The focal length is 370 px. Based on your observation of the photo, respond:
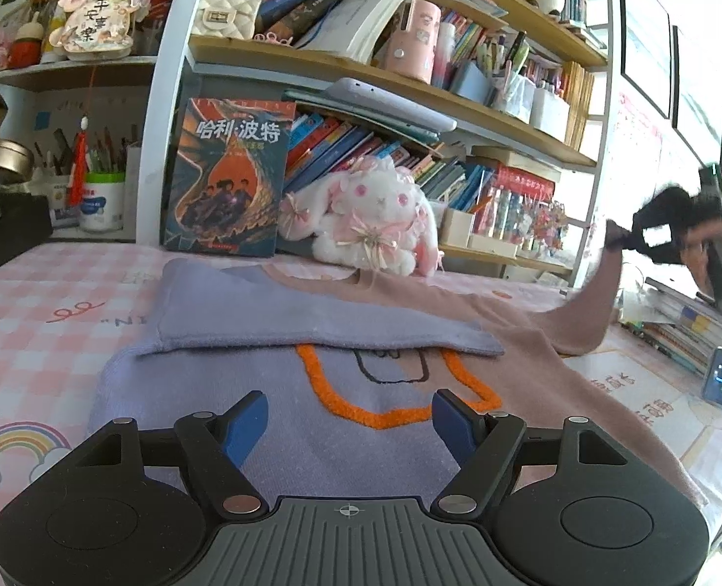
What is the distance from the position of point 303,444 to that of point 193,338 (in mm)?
114

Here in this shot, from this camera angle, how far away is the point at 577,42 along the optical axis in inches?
24.26

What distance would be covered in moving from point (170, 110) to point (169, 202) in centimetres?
14.0

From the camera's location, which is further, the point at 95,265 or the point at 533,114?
the point at 533,114

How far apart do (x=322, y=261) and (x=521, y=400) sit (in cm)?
36.8

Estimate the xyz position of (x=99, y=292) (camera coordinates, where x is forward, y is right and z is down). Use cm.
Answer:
(30.6, -26.6, -0.3)

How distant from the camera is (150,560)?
38mm

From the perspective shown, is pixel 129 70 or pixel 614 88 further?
pixel 614 88

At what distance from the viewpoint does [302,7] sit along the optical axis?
1.650 feet

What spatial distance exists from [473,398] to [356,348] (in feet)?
0.32

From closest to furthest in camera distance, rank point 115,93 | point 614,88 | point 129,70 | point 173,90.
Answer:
point 173,90 < point 129,70 < point 115,93 < point 614,88

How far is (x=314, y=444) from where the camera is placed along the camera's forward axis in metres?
0.18

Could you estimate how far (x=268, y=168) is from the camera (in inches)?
19.22

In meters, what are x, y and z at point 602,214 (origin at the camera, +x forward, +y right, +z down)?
(0.798, 0.632, -0.211)

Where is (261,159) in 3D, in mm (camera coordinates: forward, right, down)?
(485, -139, -191)

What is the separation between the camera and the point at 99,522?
0.04 metres

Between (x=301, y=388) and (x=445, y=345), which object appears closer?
(x=301, y=388)

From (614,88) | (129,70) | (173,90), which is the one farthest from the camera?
(614,88)

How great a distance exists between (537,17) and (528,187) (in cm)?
41.8

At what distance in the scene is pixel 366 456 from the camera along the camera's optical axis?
177 mm

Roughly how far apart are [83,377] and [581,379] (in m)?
0.41

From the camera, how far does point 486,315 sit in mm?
451

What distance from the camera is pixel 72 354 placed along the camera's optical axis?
0.20m
